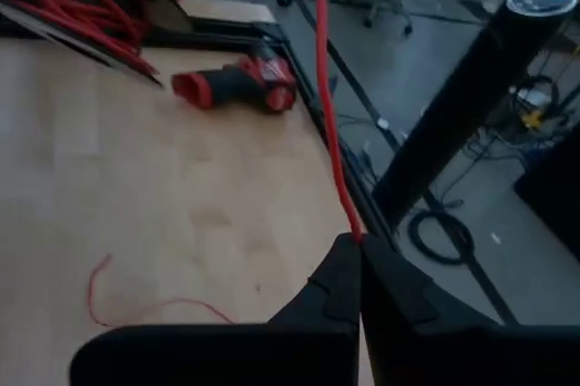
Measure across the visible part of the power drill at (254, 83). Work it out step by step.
Physical size ≈ 14.5 cm
Edge pixels: (195, 105), (288, 71)
Size in the image = sqrt((288 - 195)^2 + (105 - 71)^2) = 99 px
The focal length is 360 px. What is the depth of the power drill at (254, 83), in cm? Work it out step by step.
Depth = focal length * physical size / size in the image = 360 * 14.5 / 99 = 52.7 cm
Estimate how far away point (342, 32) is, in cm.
261.6
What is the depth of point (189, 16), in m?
0.64
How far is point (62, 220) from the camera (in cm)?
36.0
